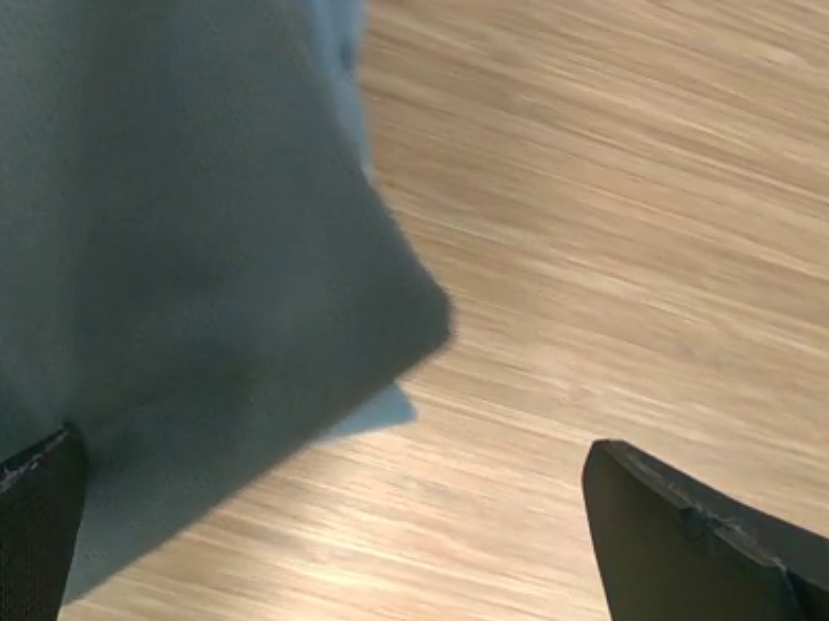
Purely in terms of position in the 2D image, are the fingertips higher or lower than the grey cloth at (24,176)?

Lower

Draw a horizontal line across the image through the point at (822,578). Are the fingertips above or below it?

Above

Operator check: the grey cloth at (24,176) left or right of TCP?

left

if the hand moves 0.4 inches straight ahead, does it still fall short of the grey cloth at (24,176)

Yes

